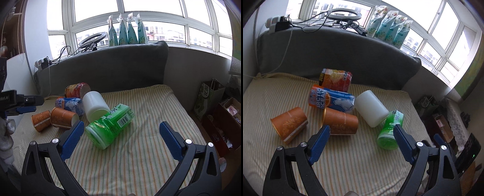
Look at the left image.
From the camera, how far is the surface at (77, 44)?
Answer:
approx. 1016 mm
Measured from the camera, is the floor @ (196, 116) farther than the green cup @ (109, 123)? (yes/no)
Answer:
yes
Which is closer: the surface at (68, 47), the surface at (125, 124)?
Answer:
the surface at (125, 124)
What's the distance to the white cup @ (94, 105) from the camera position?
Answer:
approx. 229 mm
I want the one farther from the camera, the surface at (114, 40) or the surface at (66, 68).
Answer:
the surface at (114, 40)
